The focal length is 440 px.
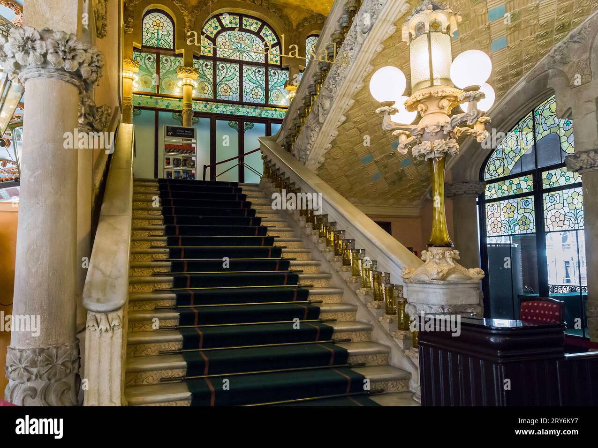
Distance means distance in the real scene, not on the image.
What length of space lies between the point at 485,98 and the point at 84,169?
353cm

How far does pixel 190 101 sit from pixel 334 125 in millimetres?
6654

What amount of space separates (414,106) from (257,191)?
16.4 feet

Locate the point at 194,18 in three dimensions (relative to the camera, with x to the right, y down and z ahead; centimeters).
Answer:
(-296, -586, 1263)

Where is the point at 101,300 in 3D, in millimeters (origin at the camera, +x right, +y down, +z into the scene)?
(-1299, 503, 2914)

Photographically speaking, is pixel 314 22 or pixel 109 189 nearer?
pixel 109 189

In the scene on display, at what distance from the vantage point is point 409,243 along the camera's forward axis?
9.64m

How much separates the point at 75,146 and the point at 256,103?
10541 mm

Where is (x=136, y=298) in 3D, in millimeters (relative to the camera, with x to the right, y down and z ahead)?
(-1627, 743, 4438)

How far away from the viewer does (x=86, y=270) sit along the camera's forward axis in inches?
154

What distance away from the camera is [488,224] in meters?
9.14

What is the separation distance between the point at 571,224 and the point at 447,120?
5.32 m

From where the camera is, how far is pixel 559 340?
1.66 m

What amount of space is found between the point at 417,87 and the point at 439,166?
66cm

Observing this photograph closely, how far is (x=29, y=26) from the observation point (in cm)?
294

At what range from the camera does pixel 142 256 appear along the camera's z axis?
5292mm

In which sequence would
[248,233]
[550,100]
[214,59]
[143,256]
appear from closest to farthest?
[143,256]
[248,233]
[550,100]
[214,59]

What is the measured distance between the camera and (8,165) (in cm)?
798

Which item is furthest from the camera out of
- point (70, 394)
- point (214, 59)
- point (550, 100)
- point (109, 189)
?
point (214, 59)

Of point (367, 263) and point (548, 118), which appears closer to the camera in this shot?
point (367, 263)

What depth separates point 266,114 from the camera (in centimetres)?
1324

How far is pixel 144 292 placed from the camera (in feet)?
15.5

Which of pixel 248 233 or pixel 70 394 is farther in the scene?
pixel 248 233
